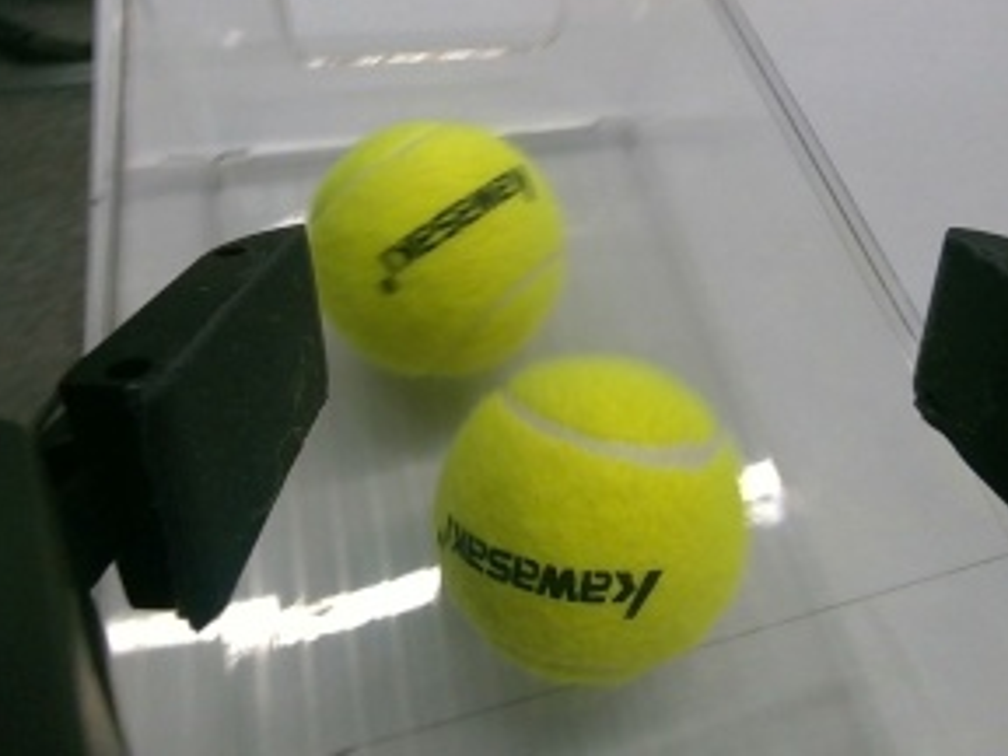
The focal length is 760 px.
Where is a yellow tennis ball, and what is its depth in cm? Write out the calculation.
Location: (435, 222)
Edges: (435, 124), (435, 372)
Span in pixels = 372 - 124 = 248 px
True span ~ 5.9 cm
Depth = focal length * true span / span in pixels = 760 * 5.9 / 248 = 18.1 cm
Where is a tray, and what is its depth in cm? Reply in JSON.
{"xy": [901, 642], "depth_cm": 19.9}
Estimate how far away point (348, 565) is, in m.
0.187
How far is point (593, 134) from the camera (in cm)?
27.9
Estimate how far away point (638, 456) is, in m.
0.142
